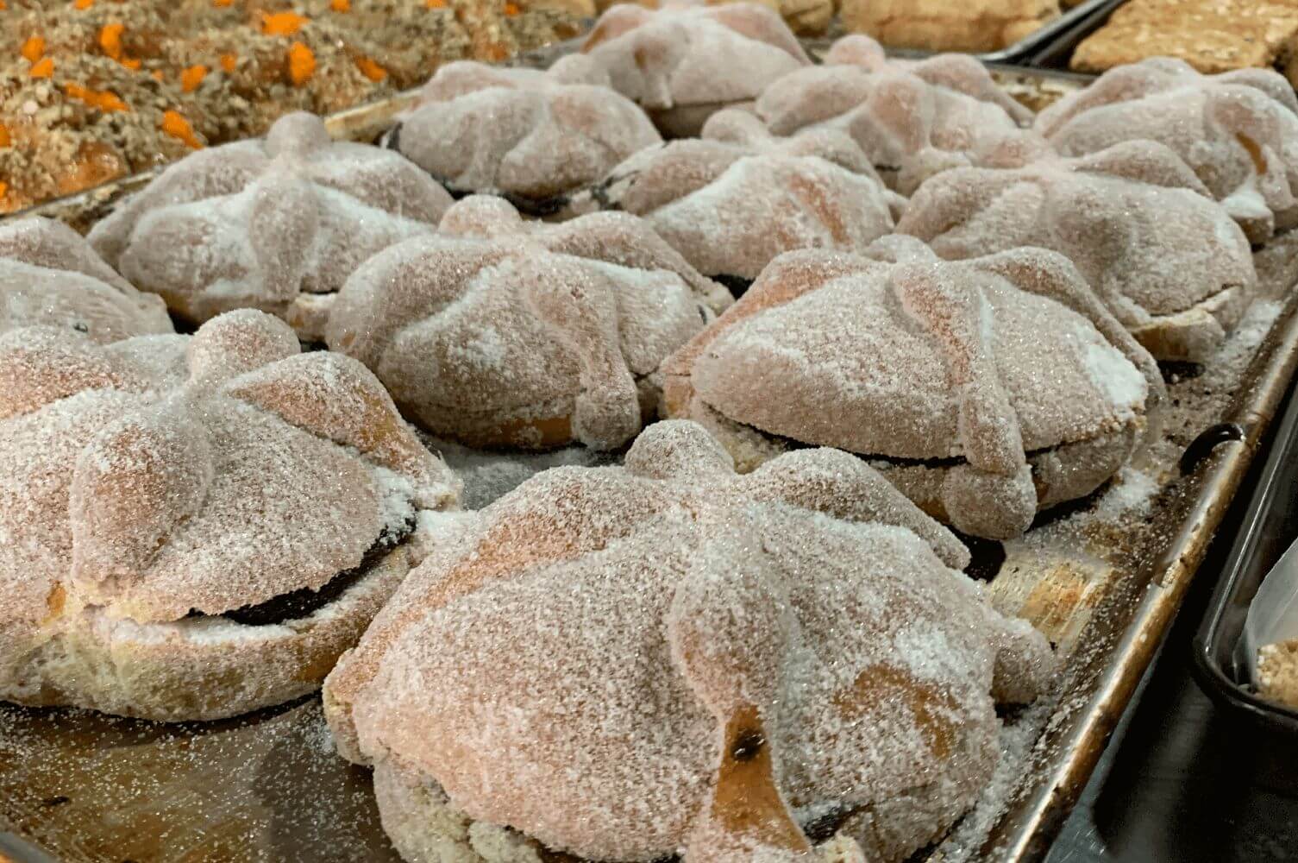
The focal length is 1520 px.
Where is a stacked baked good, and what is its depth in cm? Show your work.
Pixel: (524, 325)
Edges: (326, 333), (727, 302)
Apparent size = √((727 − 326)² + (333 − 302)²) = 402 px
Actual size ≈ 10.9 cm
Distance = focal length × actual size ÷ apparent size = 1520 × 10.9 ÷ 402 = 41.2 cm
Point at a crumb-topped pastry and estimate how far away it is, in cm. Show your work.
Pixel: (930, 375)
Edges: (673, 356), (1156, 403)
Apparent size = √((1156 − 673)² + (403 − 356)²) = 485 px
Actual size ≈ 12.1 cm
Distance = focal length × actual size ÷ apparent size = 1520 × 12.1 ÷ 485 = 37.9 cm
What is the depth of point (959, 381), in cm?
36.9
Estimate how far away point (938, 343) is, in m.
0.375
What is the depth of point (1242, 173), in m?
0.511
